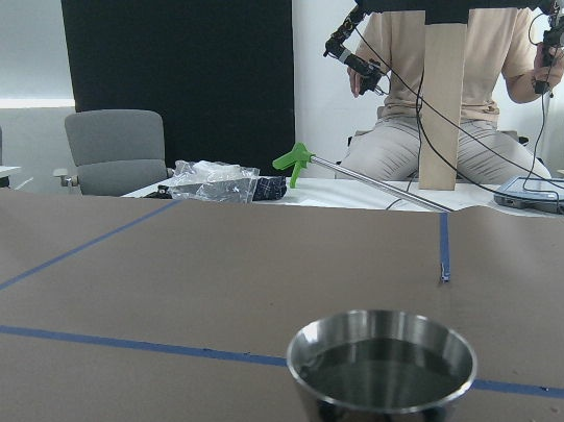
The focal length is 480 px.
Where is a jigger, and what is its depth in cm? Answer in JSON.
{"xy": [381, 375], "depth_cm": 14.0}
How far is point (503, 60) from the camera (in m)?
1.57
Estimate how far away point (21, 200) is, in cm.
76.0
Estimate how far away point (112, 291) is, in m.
0.44
